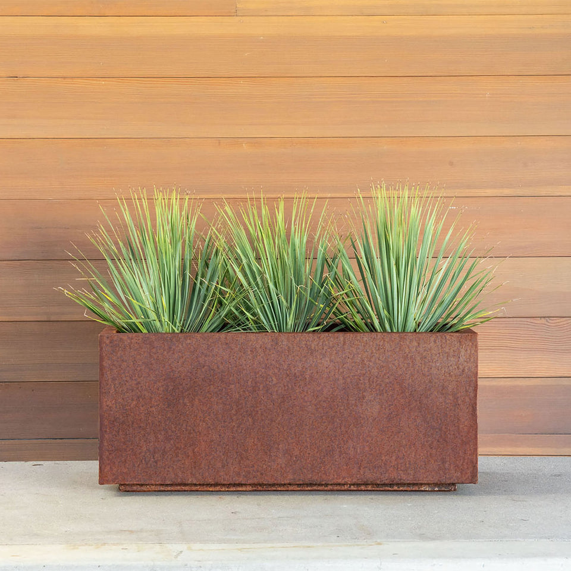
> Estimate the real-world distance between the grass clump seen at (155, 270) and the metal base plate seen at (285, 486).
0.64 m
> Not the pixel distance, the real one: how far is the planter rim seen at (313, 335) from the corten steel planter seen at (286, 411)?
0.20 m
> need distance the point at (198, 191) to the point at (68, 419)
0.77 m
